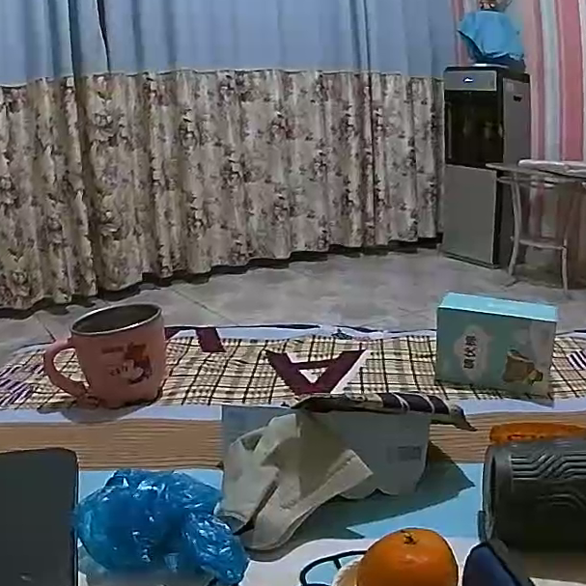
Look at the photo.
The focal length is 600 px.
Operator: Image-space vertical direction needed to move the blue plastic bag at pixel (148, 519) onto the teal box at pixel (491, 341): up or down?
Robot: Up
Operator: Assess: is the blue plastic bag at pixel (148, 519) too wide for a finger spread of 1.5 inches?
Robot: Yes
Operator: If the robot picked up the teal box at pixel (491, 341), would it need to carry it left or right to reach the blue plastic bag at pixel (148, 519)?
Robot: Left
